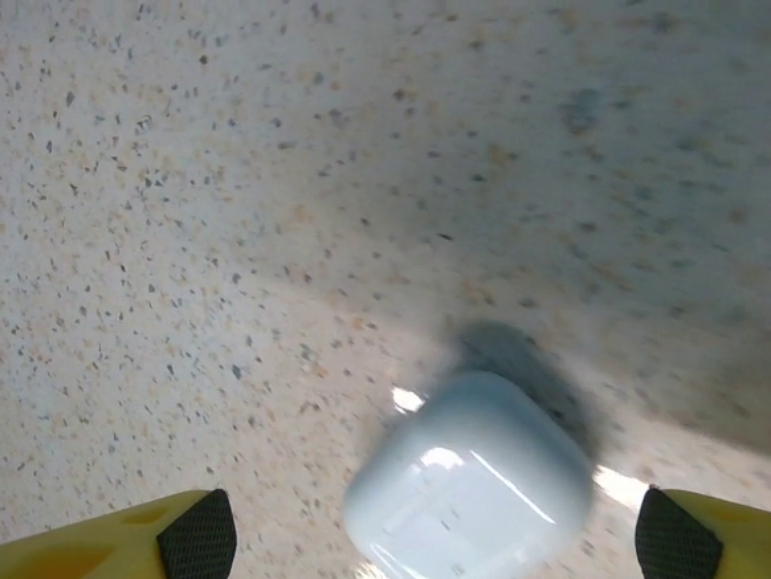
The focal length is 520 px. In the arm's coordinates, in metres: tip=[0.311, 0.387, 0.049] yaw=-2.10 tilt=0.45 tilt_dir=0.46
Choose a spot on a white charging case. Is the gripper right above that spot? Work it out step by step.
White charging case: at (474, 490)
Going straight down, the gripper lands at: (464, 471)
Gap right in the image ≈ 0.003 m
Gap up in the image ≈ -0.004 m
Image right, in the arm's axes = (cos(yaw), sin(yaw)) = (cos(-2.10), sin(-2.10)) = (-0.505, -0.863)
Image up, in the arm's axes = (-sin(yaw), cos(yaw)) = (0.863, -0.505)
Move = gap right · image right + gap up · image up = 0.003 · (-0.505, -0.863) + (-0.004) · (0.863, -0.505) = (-0.005, -0.001) m
Target = tip + move = (0.311, 0.387) + (-0.005, -0.001) = (0.306, 0.386) m
Length of the move = √((-0.005)² + (-0.001)²) = 0.005 m
Lined up (within 0.02 m)? 0.005 < 0.02, so yes
